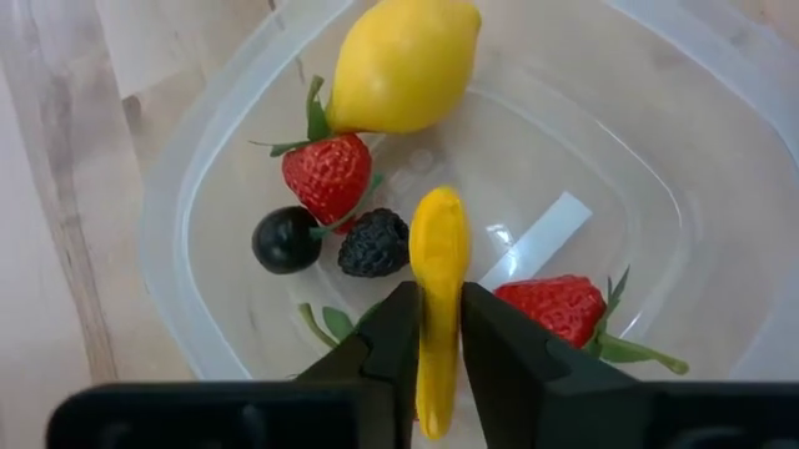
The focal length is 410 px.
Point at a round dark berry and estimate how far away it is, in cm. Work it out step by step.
Position in the image: (372, 253)
Opposite edges: (373, 211), (373, 276)
Apparent size = 276 - 211 = 65 px
True size ≈ 2.3 cm
Distance = focal length * true size / apparent size = 410 * 2.3 / 65 = 14.5 cm
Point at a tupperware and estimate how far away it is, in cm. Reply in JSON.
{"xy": [626, 117], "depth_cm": 17.6}
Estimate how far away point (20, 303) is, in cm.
19.7
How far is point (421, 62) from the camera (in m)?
0.143
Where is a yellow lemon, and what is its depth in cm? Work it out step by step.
Position in the image: (406, 56)
Opposite edges: (337, 66), (472, 66)
Apparent size = 472 - 337 = 135 px
True size ≈ 5.1 cm
Distance = focal length * true size / apparent size = 410 * 5.1 / 135 = 15.5 cm
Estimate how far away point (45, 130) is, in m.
0.218
